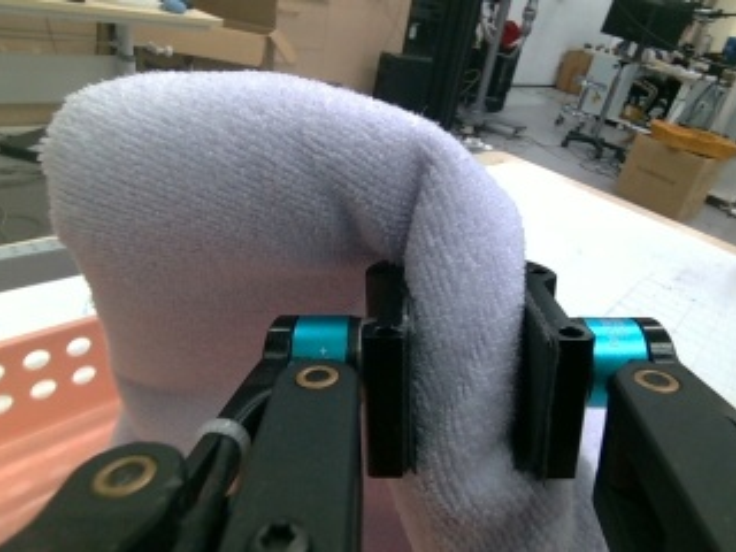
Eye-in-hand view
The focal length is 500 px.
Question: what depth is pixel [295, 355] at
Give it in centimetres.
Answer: 8

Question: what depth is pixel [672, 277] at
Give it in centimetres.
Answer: 48

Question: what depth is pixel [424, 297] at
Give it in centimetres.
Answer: 8

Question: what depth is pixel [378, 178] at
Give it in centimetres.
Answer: 9

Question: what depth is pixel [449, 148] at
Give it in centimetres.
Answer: 9

